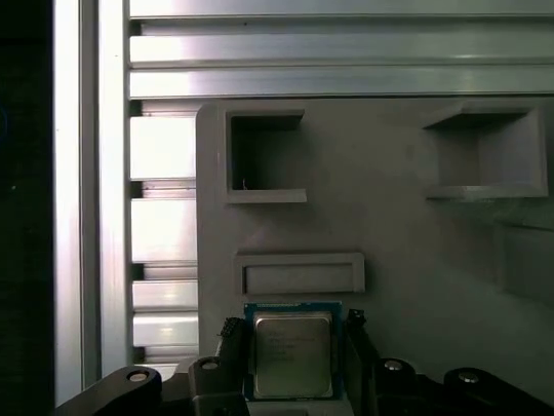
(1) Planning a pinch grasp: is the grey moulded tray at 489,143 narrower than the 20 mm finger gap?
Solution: No.
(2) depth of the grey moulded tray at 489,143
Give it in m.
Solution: 0.183
